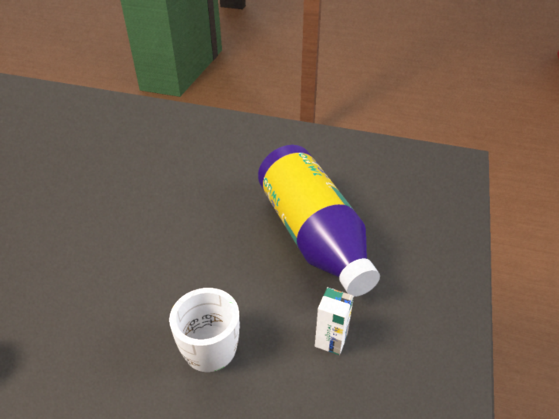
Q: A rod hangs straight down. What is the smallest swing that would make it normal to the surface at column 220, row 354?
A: 86 deg
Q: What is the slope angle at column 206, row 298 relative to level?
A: 89 deg
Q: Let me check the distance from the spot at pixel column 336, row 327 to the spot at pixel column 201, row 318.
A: 108 mm
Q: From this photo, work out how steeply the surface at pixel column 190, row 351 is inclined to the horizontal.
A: 87 deg
